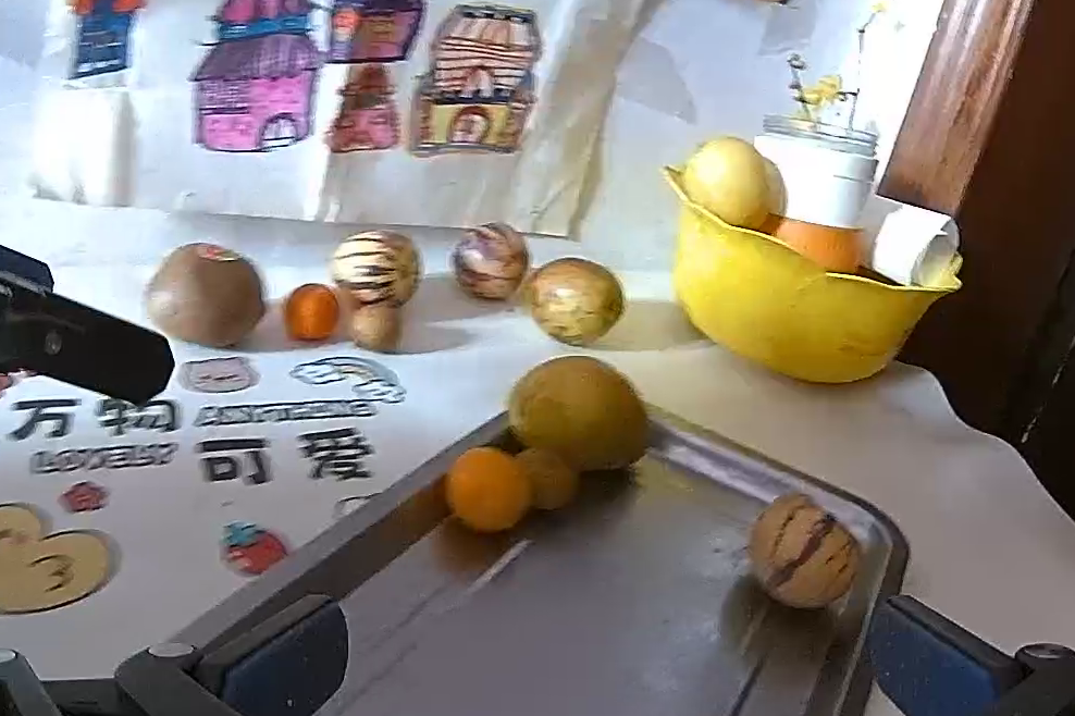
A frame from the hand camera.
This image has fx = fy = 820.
Q1. A curtain is raised over the photo from its bottom edge. Which of the pale round fruit located at (802, 553) or the large yellow-green fruit located at (572, 406) gets covered first?
A1. The pale round fruit

Q2. To slide the small brown nut-like fruit located at (204, 293) until it touches the large yellow-green fruit located at (572, 406), which way, left or right, must the small brown nut-like fruit located at (204, 293) be pushed as seen in the image?
A2. Right

Q3. After the large yellow-green fruit located at (572, 406) and the small brown nut-like fruit located at (204, 293) trade places, the large yellow-green fruit located at (572, 406) ends up on which side of where it started in the image, right or left?
A3. Left

Q4. Rejecting the object shown higher in the frame, which of the pale round fruit located at (802, 553) or the small brown nut-like fruit located at (204, 293) would be chosen?
A4. The pale round fruit

Q5. Using only one horizontal arrow key, which one, left or right, walks a crosshair from the pale round fruit located at (802, 553) onto the small orange located at (487, 490)?
A5. Left

Q6. Facing the lens head-on, would the pale round fruit located at (802, 553) be off to your left or right?
A6. Left

